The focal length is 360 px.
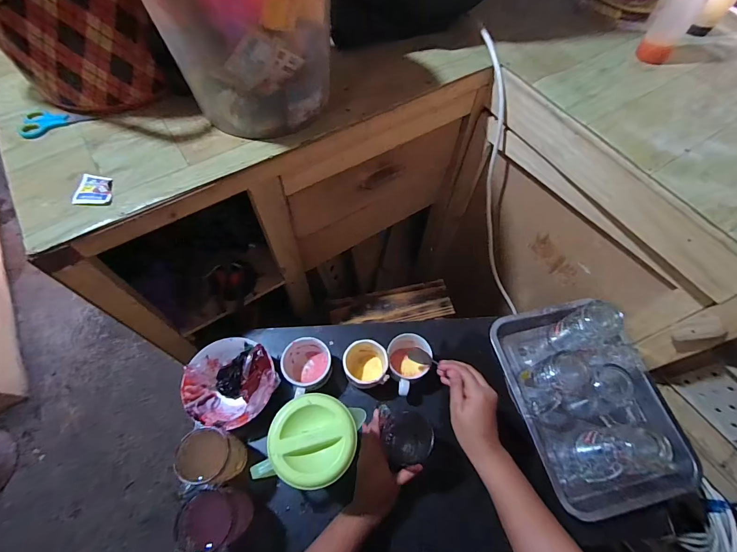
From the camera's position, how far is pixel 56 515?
3.906 feet

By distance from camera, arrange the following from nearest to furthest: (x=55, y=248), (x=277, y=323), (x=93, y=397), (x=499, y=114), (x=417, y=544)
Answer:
(x=55, y=248) < (x=417, y=544) < (x=499, y=114) < (x=277, y=323) < (x=93, y=397)

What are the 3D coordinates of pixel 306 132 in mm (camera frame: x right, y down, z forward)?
(-95, -221, 560)

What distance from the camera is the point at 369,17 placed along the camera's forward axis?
0.642 m

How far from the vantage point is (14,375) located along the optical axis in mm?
1407

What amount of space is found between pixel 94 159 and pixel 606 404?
91.7 cm

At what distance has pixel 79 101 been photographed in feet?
1.809

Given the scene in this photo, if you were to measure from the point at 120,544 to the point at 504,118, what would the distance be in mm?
1697

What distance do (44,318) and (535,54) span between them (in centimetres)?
185.6

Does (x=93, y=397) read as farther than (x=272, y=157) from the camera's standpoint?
Yes

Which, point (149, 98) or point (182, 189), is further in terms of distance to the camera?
point (149, 98)

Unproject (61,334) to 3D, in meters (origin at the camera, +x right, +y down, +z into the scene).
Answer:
(-1.221, 0.235, 1.417)

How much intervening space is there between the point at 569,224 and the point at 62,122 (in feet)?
2.938

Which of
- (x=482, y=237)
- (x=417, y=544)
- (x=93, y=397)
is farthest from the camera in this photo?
(x=93, y=397)

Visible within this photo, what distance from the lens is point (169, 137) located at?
55.5 cm

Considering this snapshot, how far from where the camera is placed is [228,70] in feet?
1.496

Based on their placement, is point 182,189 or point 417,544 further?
point 417,544

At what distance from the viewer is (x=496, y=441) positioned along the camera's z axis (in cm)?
45.2

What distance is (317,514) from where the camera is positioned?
1.926 ft

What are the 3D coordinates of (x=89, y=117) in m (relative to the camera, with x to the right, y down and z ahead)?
(-0.447, -0.252, 0.582)

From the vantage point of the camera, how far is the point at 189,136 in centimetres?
55.7

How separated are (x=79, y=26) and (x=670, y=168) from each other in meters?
0.848

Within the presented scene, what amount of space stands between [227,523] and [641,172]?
77.0cm
